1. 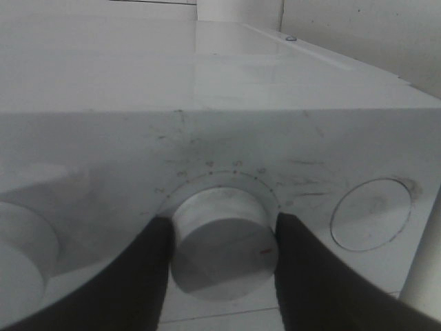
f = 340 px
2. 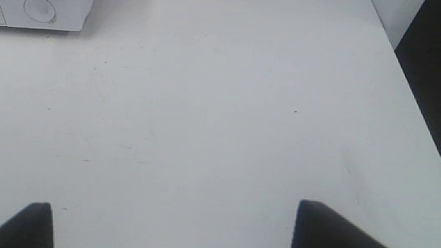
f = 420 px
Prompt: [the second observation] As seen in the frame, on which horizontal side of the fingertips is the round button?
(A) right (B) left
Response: B

